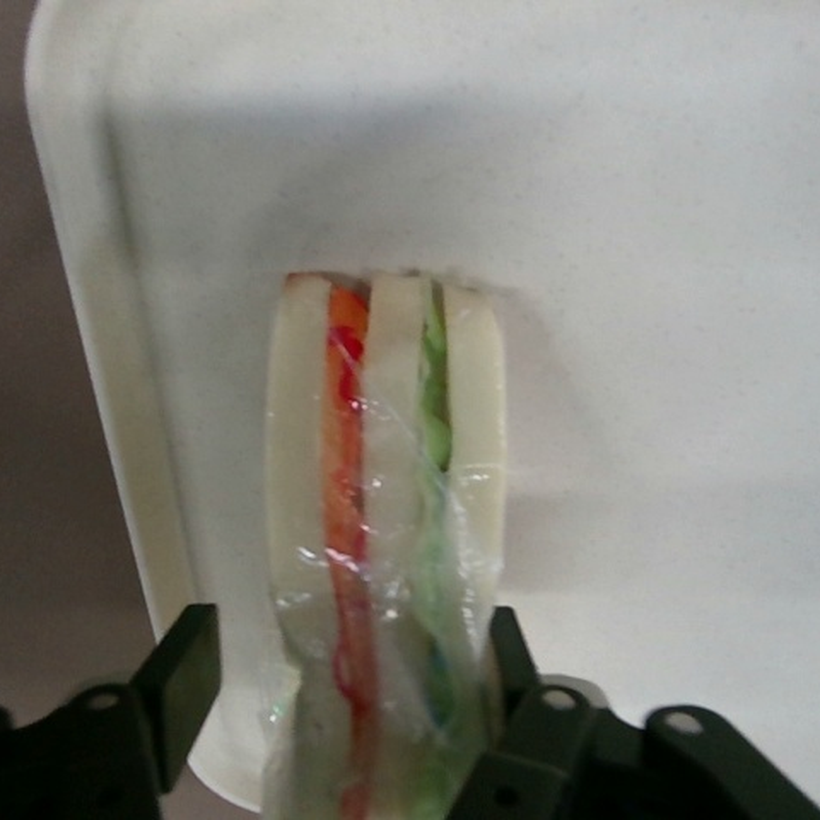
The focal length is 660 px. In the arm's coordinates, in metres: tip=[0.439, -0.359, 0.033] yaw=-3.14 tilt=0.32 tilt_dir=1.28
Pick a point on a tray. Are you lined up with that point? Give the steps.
Tray: pixel (708, 257)
Where the gripper would land: (353, 631)
Gap right in the image ≈ 0.078 m
Gap up in the image ≈ 0.086 m
Image right, in the arm's axes = (cos(yaw), sin(yaw)) = (cos(-3.14), sin(-3.14)) = (-1.000, -0.002)
Image up, in the arm's axes = (-sin(yaw), cos(yaw)) = (0.002, -1.000)
Move = gap right × image right + gap up × image up = 0.078 × (-1.000, -0.002) + 0.086 × (0.002, -1.000) = (-0.078, -0.086) m
Target = tip + move = (0.439, -0.359) + (-0.078, -0.086) = (0.361, -0.445) m
Length of the move = √((-0.078)² + (-0.086)²) = 0.116 m
Lined up (within 0.02 m)? 0.116 ≥ 0.02, so no
